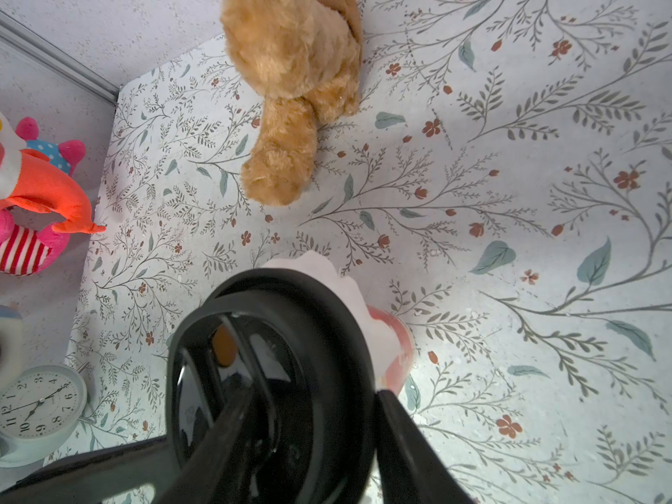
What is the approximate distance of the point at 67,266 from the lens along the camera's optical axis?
50.2cm

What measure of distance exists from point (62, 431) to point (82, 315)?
18.1 centimetres

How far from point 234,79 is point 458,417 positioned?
1.564 feet

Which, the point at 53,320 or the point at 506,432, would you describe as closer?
the point at 506,432

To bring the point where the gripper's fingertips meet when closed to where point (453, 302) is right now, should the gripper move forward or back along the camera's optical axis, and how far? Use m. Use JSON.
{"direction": "forward", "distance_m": 0.150}

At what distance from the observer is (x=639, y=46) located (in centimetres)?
22.5

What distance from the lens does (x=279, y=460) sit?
0.290 ft

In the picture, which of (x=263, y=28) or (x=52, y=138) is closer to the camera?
(x=263, y=28)

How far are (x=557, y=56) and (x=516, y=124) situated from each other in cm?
5.9

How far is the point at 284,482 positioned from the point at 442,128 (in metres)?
0.282

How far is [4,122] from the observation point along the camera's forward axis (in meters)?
0.415

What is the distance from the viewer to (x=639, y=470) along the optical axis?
0.189 metres

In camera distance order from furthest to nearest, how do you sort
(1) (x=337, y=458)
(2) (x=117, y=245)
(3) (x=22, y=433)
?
(2) (x=117, y=245) > (3) (x=22, y=433) > (1) (x=337, y=458)

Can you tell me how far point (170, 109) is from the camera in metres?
0.469

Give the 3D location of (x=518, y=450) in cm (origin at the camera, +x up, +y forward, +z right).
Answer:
(-13.1, 21.3, 12.8)

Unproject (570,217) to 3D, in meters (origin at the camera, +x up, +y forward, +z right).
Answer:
(0.024, 0.224, 0.174)

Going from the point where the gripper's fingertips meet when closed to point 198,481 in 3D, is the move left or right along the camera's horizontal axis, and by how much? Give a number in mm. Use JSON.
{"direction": "left", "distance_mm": 23}

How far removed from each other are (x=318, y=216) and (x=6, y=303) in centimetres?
54.0

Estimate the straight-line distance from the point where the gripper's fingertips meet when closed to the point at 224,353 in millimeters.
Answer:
38

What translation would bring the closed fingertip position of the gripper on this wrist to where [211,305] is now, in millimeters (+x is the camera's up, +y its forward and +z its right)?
(31, 2, -38)

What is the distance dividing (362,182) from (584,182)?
0.574 feet

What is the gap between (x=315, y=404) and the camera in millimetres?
82

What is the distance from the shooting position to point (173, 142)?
1.472 ft

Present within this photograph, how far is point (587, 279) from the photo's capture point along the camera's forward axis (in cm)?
21.4

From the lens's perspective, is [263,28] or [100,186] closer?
[263,28]

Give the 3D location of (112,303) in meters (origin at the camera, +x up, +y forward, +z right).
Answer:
(-0.081, 0.447, -0.377)

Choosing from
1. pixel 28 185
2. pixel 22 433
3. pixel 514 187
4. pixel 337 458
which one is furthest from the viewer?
pixel 28 185
